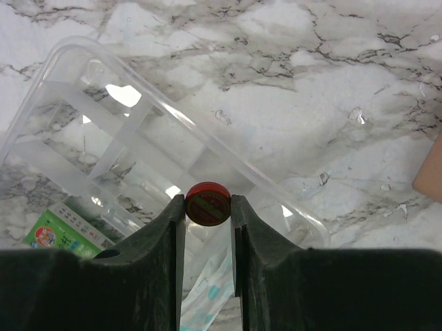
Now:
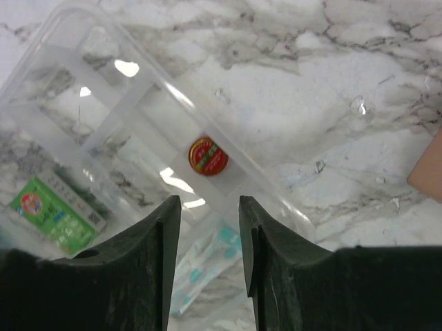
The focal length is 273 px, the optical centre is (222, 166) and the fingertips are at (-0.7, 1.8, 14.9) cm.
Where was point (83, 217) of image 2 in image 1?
[96, 245]
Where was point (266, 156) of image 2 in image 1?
[270, 172]
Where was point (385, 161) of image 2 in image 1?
[388, 169]
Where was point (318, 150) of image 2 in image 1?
[320, 163]
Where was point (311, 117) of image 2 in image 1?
[311, 131]
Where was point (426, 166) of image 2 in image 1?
[430, 171]
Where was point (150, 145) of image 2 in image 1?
[155, 167]
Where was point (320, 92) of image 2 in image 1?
[318, 106]
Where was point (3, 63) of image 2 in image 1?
[9, 102]
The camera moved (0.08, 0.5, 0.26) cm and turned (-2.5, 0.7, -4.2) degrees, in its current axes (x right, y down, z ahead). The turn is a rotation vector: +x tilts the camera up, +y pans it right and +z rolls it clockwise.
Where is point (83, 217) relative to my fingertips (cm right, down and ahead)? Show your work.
Same point in image 1: (96, 245)
Lens distortion: small
Without the rotation = (96, 245) rotated by (2.5, -0.7, 4.2) degrees = (88, 223)
Shift in y = 223 - 217 = 6 px, too small to triangulate
Estimated depth ≈ 18.5 cm
Right of the camera = (x - centre x) × depth / focal length = (83 - 222) × 18.5 / 273 = -9.4 cm
Down from the camera = (y - centre y) × depth / focal length = (217 - 166) × 18.5 / 273 = 3.5 cm
From the fingertips = (right, down, depth) - fingertips = (-9.4, 3.5, 18.5) - (-0.7, 1.8, 14.9) = (-8.7, 1.7, 3.6) cm
Is that point where the fingertips would close? no
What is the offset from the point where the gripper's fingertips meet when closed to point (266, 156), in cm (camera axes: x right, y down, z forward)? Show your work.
Same point in image 1: (270, 172)
Lens distortion: small
Without the rotation = (270, 172) rotated by (2.5, -0.7, 4.2) degrees = (266, 163)
Shift in y = 163 - 156 = 7 px, too small to triangulate
Estimated depth ≈ 18.3 cm
Right of the camera = (x - centre x) × depth / focal length = (266 - 222) × 18.3 / 273 = 2.9 cm
Down from the camera = (y - centre y) × depth / focal length = (156 - 166) × 18.3 / 273 = -0.7 cm
From the fingertips = (right, down, depth) - fingertips = (2.9, -0.7, 18.3) - (-0.7, 1.8, 14.9) = (3.6, -2.5, 3.4) cm
Is that point where the fingertips would close? no
